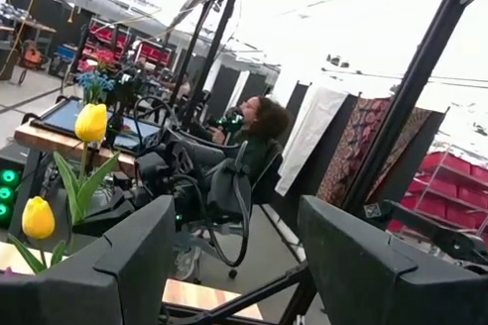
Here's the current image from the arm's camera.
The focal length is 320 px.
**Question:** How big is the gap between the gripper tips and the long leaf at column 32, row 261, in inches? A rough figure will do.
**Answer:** 15

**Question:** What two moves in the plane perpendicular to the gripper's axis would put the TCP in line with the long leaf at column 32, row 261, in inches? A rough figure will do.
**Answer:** left 9 and down 8

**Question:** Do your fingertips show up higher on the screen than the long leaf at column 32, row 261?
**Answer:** yes

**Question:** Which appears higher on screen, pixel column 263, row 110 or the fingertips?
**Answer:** pixel column 263, row 110

